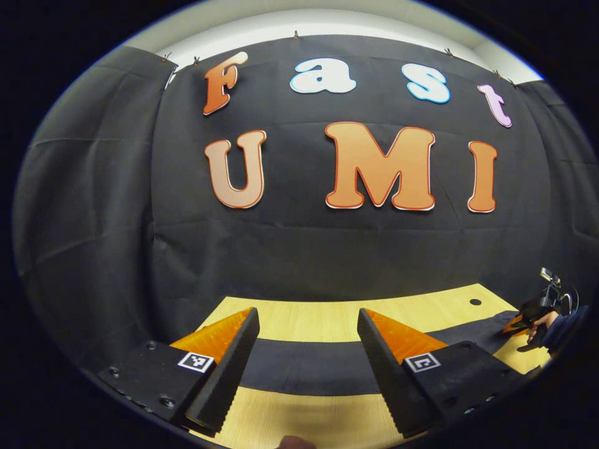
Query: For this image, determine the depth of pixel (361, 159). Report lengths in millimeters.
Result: approx. 580mm
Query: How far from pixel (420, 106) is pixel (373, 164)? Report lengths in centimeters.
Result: approx. 32.9cm
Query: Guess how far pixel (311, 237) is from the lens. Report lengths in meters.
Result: approx. 0.658m
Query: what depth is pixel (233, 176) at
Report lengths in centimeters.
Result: approx. 67.8cm
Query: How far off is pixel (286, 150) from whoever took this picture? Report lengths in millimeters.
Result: approx. 617mm
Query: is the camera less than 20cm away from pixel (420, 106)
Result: no
